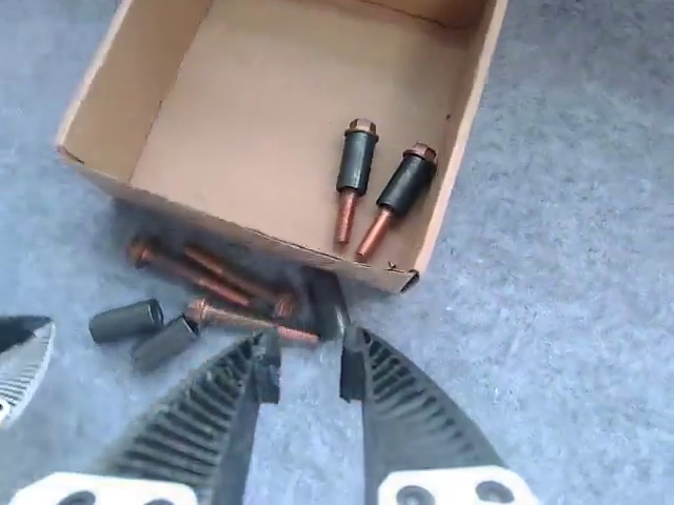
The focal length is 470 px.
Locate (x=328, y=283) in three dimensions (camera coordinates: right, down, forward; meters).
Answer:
(-0.010, 0.019, 0.279)

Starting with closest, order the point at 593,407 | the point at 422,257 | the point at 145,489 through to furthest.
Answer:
the point at 145,489, the point at 422,257, the point at 593,407

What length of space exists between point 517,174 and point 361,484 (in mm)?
197

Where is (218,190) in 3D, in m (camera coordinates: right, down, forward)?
(-0.079, -0.038, 0.296)

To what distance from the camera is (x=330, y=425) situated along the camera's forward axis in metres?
0.261

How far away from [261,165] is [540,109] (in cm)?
17.5

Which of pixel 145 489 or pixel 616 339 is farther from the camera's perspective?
pixel 616 339

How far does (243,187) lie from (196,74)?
85 mm

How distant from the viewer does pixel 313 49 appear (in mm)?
315

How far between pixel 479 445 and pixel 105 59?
0.816 feet

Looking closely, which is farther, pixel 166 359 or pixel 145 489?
pixel 166 359

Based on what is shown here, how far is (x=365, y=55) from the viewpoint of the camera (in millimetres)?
312

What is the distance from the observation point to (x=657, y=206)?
27.4 cm

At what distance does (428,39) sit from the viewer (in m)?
0.309

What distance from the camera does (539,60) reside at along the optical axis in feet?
0.976

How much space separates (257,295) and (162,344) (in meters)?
0.058

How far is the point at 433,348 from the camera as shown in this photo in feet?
0.874

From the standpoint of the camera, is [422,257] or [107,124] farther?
[107,124]

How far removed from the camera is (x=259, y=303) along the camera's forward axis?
277 millimetres

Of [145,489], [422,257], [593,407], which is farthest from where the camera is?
[593,407]

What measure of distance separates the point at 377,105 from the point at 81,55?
0.686 ft

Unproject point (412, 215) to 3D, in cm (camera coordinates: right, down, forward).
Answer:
(4.0, -2.2, 28.0)

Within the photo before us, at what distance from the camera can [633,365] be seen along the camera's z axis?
0.846ft
